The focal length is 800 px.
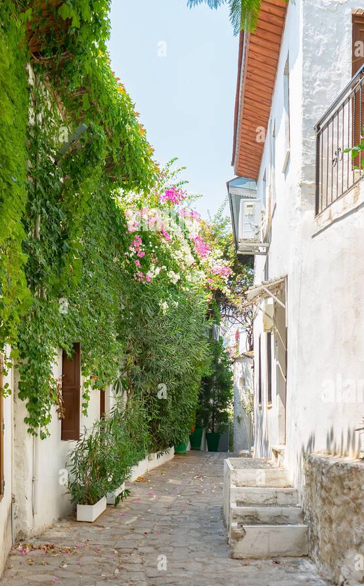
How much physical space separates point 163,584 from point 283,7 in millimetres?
7679

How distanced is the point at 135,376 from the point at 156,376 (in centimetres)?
45

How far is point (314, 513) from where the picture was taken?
7929mm

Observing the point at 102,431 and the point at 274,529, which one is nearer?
the point at 274,529

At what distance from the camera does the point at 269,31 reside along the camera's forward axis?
11676 millimetres

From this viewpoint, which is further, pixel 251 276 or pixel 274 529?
pixel 251 276

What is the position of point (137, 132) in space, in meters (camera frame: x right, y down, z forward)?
(-0.66, -2.37, 11.68)

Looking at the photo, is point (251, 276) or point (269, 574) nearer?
point (269, 574)

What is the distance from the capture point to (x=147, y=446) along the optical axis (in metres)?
15.8

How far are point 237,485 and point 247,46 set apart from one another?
6.42 meters

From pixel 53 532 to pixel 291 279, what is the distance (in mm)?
4309

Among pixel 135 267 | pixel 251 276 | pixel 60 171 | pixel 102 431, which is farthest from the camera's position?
pixel 251 276

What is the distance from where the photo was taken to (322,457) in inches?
307

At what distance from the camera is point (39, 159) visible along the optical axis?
840cm

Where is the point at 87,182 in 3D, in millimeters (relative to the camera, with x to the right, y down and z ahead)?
(-1101, -1283, 9156)

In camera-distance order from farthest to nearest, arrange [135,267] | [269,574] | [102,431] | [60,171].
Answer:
[135,267], [102,431], [60,171], [269,574]

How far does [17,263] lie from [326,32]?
534 centimetres

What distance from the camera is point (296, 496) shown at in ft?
29.6

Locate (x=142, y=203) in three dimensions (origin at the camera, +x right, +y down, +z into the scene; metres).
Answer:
(-0.70, -1.58, 13.99)

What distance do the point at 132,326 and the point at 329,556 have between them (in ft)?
26.3

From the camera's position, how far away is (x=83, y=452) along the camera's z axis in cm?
1050

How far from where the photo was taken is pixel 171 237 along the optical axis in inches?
613

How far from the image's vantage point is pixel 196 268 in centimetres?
1860
